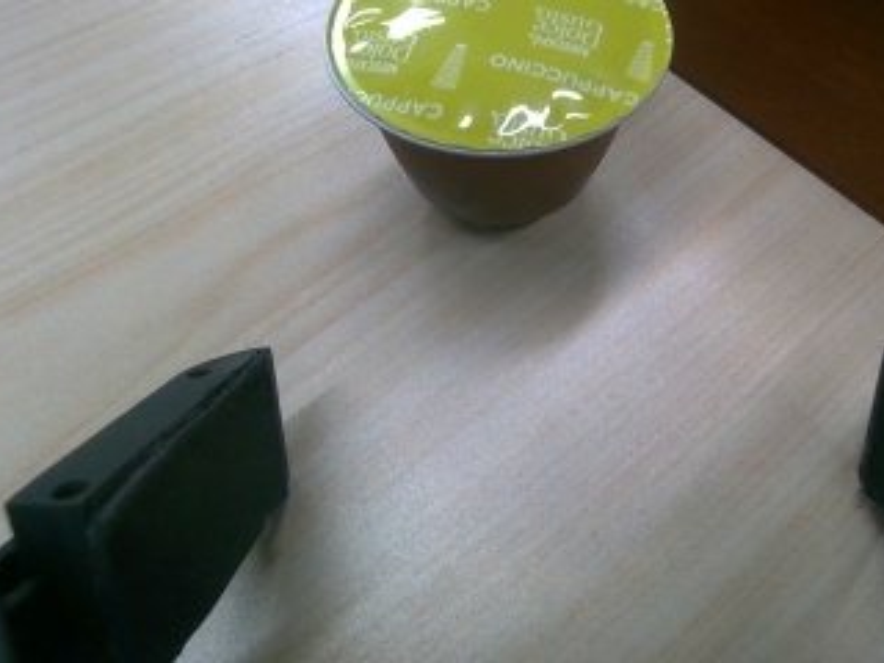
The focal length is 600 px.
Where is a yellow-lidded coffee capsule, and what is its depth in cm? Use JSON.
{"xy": [476, 75], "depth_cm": 8.7}
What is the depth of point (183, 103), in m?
0.137
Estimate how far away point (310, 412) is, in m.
0.104
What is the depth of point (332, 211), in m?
0.124
